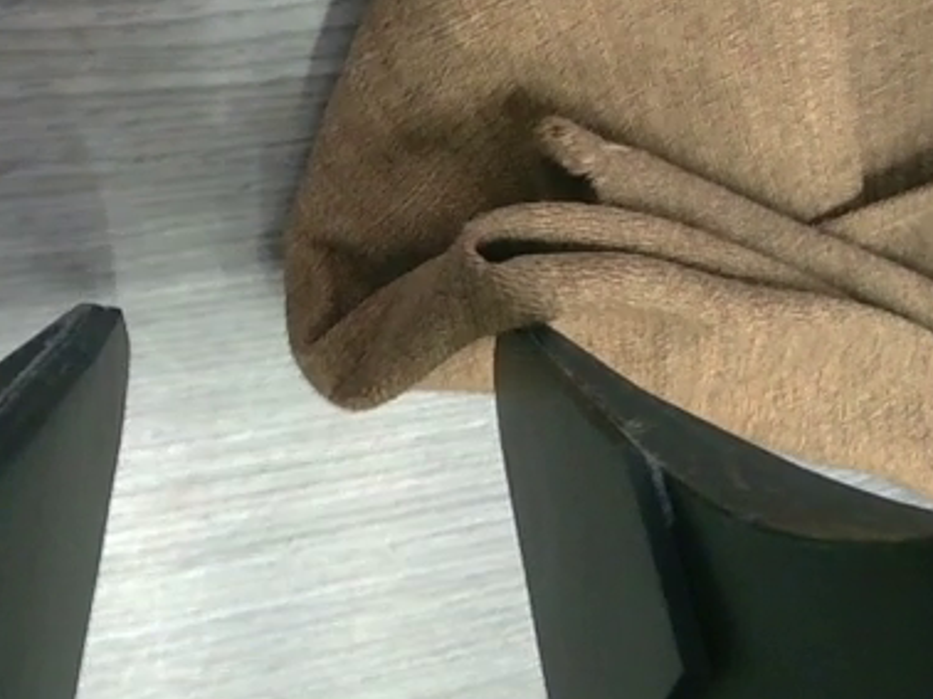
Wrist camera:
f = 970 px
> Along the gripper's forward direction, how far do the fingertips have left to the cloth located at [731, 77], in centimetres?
around 4.4 cm
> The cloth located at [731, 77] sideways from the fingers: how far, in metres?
right by 0.074 m
